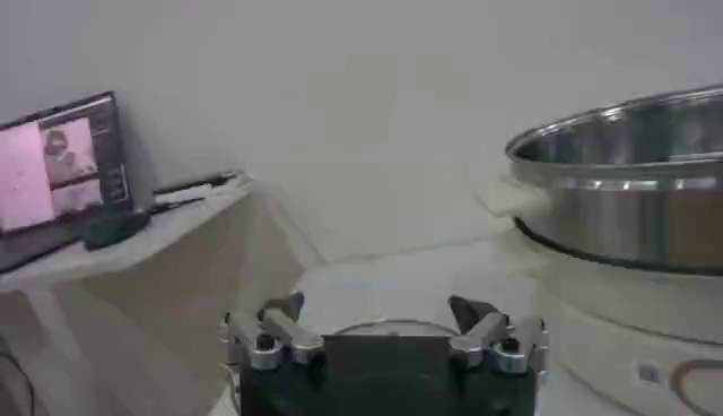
**Which of the surface at (x=324, y=329) and the surface at (x=93, y=72) is the camera farther from?**
The surface at (x=93, y=72).

**What's the as-the-crow-flies distance from the surface at (x=679, y=234) to the laptop screen seen at (x=57, y=170)?**
1.013 m.

**Depth estimate for the laptop screen seen at (x=57, y=170), please.**
0.786 m.

**Depth estimate for the surface at (x=409, y=195), please.**
0.711 m.

